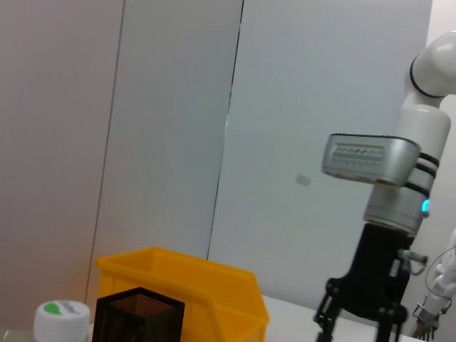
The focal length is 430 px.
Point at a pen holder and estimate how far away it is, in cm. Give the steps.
Pixel: (136, 316)
Edge pixels: (95, 314), (183, 314)
Apparent size = 183 − 95 = 88 px
Physical size ≈ 9.7 cm
Distance = focal length × physical size ÷ apparent size = 430 × 9.7 ÷ 88 = 47.4 cm
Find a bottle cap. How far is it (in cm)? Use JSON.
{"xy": [63, 316], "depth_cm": 25.8}
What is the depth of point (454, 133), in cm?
239.2
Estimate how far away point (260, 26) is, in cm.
97.5
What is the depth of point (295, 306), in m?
0.896
